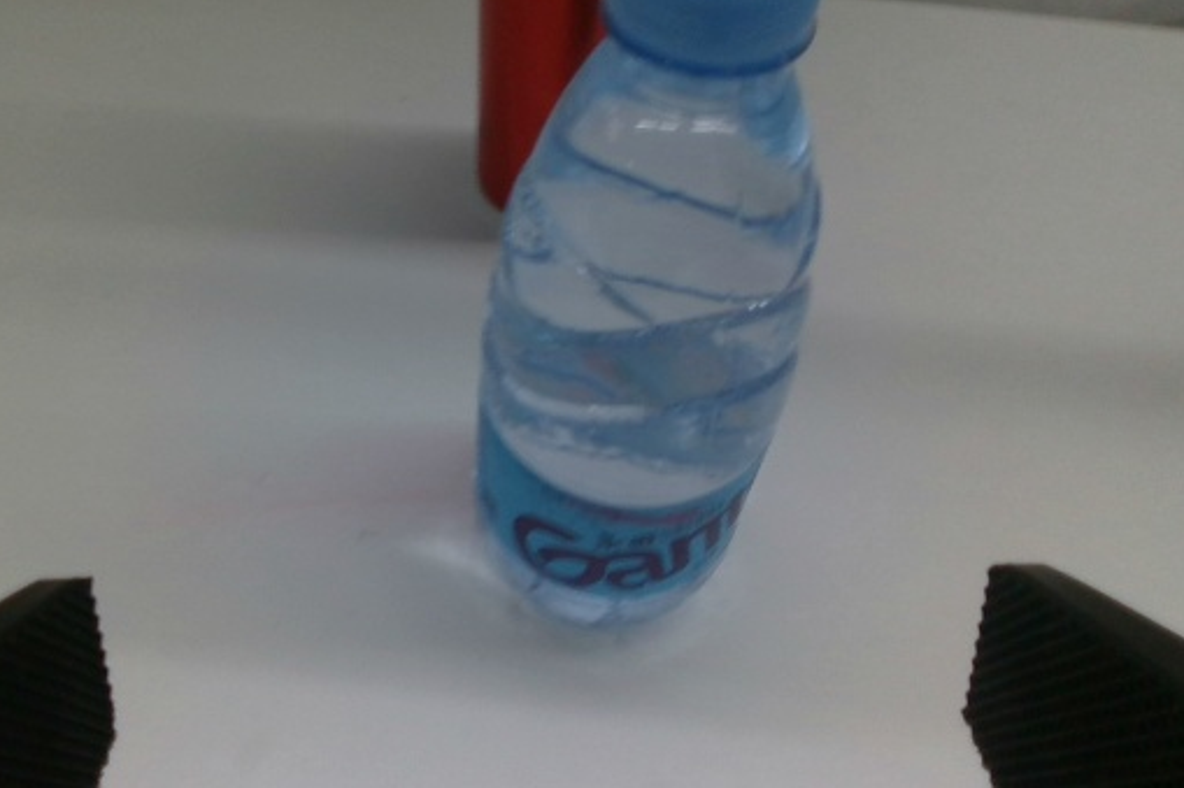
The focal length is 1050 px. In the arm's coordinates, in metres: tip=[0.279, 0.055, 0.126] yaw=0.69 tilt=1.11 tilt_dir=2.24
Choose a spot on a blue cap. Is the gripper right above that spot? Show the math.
Blue cap: pixel (712, 12)
Spot straight below the gripper: below the picture
Gap right in the picture ≈ 0.021 m
Gap up in the picture ≈ 0.077 m
Picture right, in the arm's axes = (cos(yaw), sin(yaw)) = (cos(0.69), sin(0.69)) = (0.771, 0.637)
Picture up, in the arm's axes = (-sin(yaw), cos(yaw)) = (-0.637, 0.771)
Move = gap right × picture right + gap up × picture up = 0.021 × (0.771, 0.637) + 0.077 × (-0.637, 0.771) = (-0.033, 0.073) m
Goal = tip + move = (0.279, 0.055) + (-0.033, 0.073) = (0.246, 0.128) m
Length of the move = √((-0.033)² + 0.073²) = 0.080 m
Lined up (within 0.02 m)? 0.080 ≥ 0.02, so no
